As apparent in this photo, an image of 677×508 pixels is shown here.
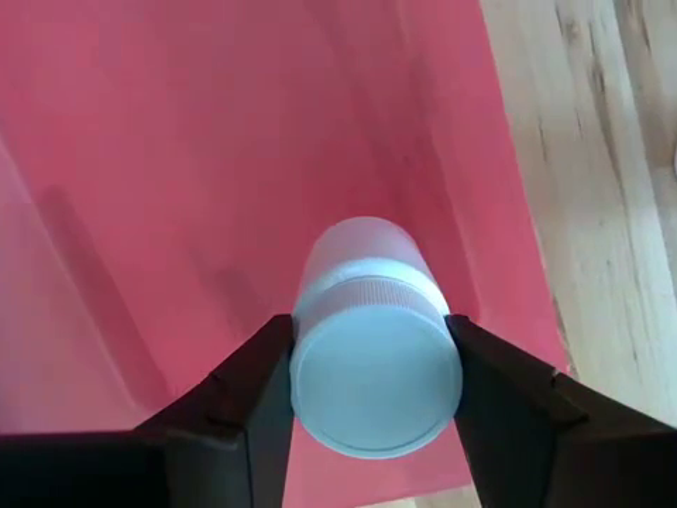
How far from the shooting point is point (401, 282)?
0.321ft

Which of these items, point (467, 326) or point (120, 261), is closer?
point (467, 326)

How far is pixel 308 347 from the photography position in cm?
8.7

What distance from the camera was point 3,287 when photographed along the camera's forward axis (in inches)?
6.73

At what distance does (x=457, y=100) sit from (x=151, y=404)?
0.19 meters

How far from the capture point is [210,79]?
0.17m

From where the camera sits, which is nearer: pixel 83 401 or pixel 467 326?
pixel 467 326

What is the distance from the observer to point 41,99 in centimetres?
18.1

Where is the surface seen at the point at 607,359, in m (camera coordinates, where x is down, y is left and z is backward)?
(0.044, -0.114, -0.194)

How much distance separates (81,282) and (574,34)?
0.22 metres

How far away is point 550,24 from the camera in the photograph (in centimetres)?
16.1

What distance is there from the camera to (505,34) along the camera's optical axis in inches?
6.42

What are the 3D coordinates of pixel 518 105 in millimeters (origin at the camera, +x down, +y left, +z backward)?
(-55, -66, -169)

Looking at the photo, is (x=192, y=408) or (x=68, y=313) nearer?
(x=192, y=408)

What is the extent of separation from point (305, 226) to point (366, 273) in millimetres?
90

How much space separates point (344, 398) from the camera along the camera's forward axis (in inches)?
3.56

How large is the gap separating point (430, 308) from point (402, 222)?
0.10 meters

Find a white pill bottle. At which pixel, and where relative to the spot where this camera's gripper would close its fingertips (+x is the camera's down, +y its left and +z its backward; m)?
[367, 304], offset (-0.009, 0.004, 0.023)
